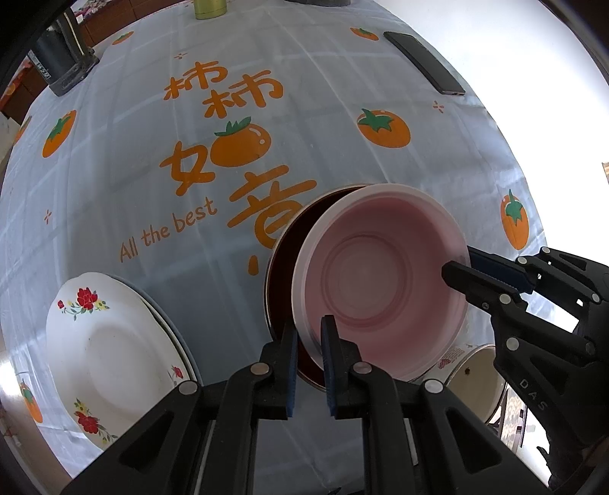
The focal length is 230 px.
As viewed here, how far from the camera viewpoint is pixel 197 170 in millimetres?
180

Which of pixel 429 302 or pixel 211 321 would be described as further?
pixel 211 321

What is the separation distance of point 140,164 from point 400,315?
271mm

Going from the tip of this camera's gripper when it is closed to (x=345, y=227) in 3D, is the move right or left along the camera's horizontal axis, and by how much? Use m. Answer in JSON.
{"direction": "right", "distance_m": 0.025}

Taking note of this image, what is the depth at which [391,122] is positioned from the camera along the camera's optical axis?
0.21 m

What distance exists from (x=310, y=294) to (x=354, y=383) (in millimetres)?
81

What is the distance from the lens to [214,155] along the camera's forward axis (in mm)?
183

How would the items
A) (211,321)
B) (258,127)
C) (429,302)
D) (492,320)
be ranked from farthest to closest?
(258,127), (211,321), (429,302), (492,320)

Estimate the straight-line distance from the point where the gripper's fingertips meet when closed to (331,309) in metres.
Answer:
0.04

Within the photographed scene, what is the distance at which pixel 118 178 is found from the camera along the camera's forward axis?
6.63 inches

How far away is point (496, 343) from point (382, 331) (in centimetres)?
9.1

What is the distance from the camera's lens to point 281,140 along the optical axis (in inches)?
7.56

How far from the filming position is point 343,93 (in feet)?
0.68

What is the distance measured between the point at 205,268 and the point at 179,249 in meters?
0.03

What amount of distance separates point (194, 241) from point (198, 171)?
0.207 ft

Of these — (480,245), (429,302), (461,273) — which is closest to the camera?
(461,273)

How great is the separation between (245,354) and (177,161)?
0.593ft

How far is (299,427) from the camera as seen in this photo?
168 millimetres

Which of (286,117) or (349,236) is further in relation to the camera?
(286,117)

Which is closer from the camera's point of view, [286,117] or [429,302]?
[429,302]

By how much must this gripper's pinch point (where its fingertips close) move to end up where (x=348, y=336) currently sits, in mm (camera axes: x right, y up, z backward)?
(30, -18, -28)

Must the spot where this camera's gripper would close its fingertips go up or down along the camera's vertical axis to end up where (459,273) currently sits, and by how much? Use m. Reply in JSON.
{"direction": "up", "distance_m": 0.028}

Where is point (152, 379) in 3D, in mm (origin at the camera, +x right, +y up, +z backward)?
(-126, -95, -142)

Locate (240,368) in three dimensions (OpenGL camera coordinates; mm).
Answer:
(-53, -84, -168)

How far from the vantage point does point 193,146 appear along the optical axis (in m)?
0.18

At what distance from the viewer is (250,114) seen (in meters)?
0.19

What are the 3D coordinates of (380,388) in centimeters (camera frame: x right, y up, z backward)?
(2.4, -4.2, -6.7)
